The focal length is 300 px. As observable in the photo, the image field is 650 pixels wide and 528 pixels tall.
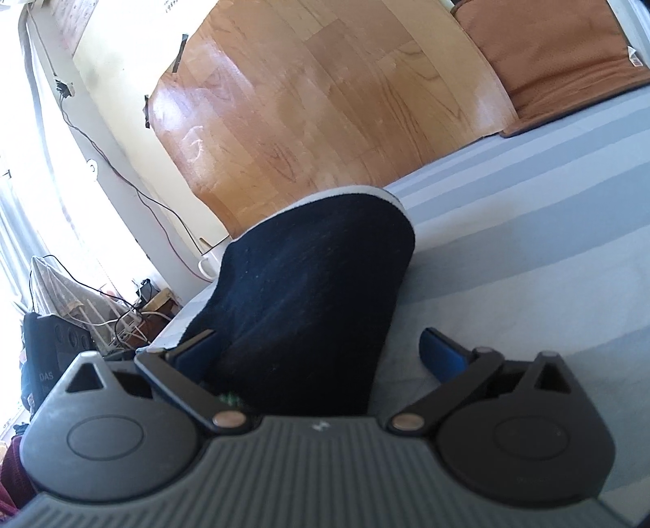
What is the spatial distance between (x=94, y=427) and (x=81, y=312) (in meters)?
0.81

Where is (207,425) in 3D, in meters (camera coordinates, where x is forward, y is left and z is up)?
(0.055, 0.024, -0.035)

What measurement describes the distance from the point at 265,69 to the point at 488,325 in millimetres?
580

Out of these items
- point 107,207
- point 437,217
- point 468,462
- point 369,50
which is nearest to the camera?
point 468,462

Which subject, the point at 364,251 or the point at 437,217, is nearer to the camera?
the point at 364,251

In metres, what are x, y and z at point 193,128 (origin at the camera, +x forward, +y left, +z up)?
(0.629, 0.308, 0.326)

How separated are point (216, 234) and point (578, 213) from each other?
817 mm

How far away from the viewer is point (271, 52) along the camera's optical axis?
47.0 cm

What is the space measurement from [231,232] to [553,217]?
73.2cm

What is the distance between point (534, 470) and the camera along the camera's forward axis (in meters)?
0.04

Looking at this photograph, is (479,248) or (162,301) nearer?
(479,248)

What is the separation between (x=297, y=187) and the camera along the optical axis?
2.043 feet

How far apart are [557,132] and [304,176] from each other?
47.2 centimetres

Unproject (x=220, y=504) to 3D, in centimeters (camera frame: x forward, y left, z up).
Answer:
(3.5, 1.6, -3.8)

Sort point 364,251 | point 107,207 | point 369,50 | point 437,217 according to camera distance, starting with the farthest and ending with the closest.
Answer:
point 107,207
point 369,50
point 437,217
point 364,251

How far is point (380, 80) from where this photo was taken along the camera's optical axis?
0.44 meters

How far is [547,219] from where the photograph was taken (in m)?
0.16

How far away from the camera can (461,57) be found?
0.35 m

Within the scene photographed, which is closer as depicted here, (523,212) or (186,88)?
(523,212)

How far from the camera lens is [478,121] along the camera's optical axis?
0.40m

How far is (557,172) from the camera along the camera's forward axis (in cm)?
19.2

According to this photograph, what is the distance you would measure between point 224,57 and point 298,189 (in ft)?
1.11

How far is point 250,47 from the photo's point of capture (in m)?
0.47
